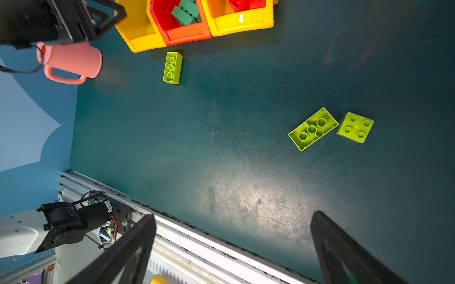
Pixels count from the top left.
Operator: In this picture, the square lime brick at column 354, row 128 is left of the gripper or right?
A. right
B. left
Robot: A
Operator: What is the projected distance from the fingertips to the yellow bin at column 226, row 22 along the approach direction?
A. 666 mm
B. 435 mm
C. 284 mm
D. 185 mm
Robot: C
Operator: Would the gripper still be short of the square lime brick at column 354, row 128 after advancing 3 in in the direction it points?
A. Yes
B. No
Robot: A
